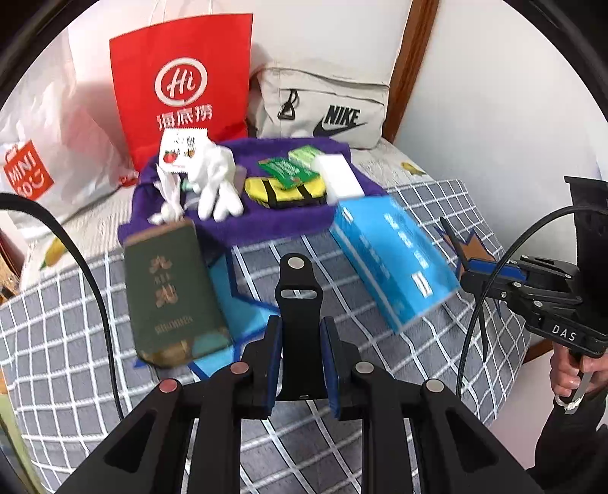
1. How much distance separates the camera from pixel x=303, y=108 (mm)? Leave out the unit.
365
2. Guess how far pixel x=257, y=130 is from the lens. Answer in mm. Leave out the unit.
406
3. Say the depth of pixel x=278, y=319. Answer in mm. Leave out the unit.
115
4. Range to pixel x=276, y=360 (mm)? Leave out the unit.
86
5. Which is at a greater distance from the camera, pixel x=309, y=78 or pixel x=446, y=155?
pixel x=446, y=155
